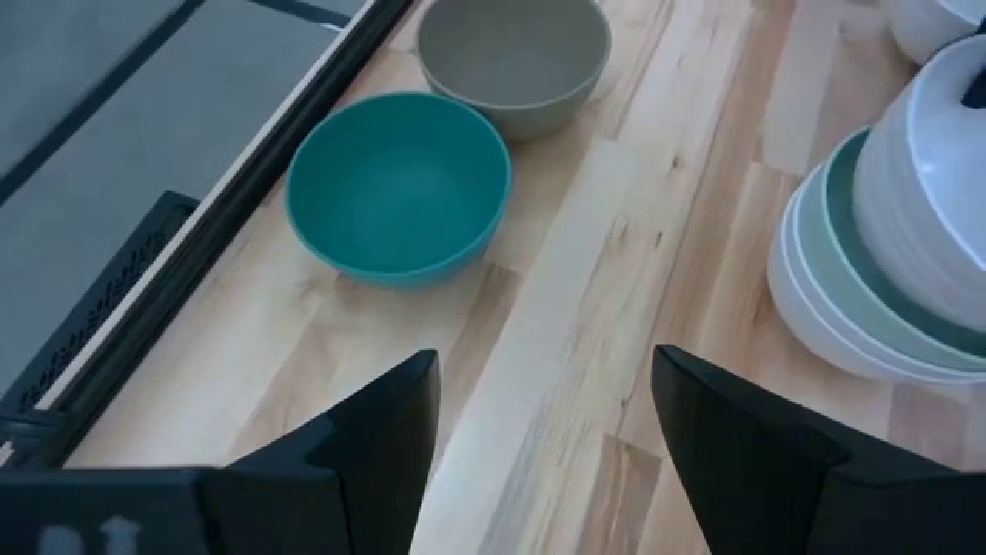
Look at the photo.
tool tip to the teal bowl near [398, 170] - 31.5 cm
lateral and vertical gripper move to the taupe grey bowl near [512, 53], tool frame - Right by 0.1 cm and up by 9.5 cm
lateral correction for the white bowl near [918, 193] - Right
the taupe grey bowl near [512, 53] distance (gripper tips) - 39.1 cm
